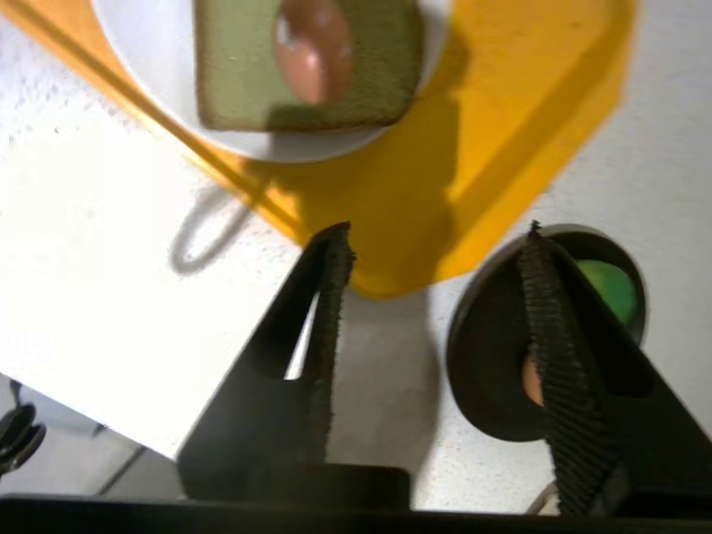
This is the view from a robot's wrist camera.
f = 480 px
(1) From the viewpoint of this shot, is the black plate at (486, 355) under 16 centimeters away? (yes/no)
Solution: No
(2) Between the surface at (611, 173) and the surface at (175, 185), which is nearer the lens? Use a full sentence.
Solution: In the depth comparison of the surface at (175, 185) and the surface at (611, 173), the closer one is the surface at (175, 185).
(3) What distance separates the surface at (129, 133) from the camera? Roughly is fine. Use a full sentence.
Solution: The image puts the surface at (129, 133) at a depth of 30 centimeters.
